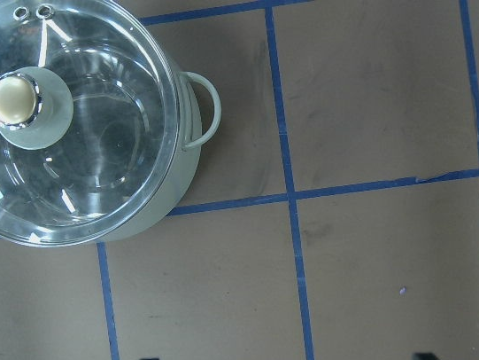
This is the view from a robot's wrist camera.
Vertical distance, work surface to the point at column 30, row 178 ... 3.6 inches
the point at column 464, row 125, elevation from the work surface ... 0.0 inches
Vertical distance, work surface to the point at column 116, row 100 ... 2.8 inches
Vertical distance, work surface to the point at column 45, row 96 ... 7.0 inches
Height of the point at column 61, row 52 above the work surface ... 3.6 inches
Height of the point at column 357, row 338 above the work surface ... 0.0 inches
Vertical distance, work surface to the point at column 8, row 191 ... 4.3 inches
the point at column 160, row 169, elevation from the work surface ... 5.2 inches
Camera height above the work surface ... 19.9 inches
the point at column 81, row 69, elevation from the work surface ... 3.2 inches
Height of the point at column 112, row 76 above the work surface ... 3.0 inches
